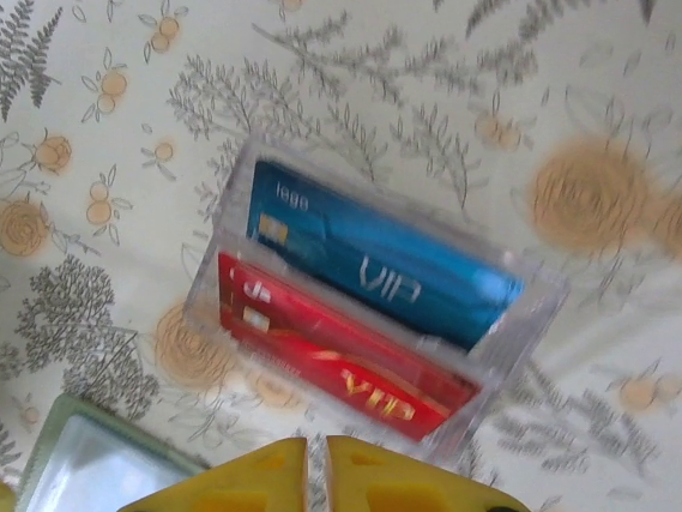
Give me the depth of the blue card at pixel [380, 264]. Answer in metres.
About 0.149 m from the camera.
Give me the depth of the holder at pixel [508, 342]. Answer in metres.
About 0.141 m from the camera.
Give me the depth of the red card at pixel [338, 360]. Answer in metres.
About 0.166 m from the camera.
right shift needed to reach the blue card at pixel [380, 264]? (yes/no)
Yes.
can u tell if the holder is left or right of gripper
For the holder, it's right.
Estimate how far the red card at pixel [338, 360] sits to the left or right of the gripper tips. Answer in metres.
From here, 0.009 m right.
wrist camera vertical offset from the tool axis to the blue card at pixel [380, 264]
Answer in metres.
Around 0.014 m up, I think.
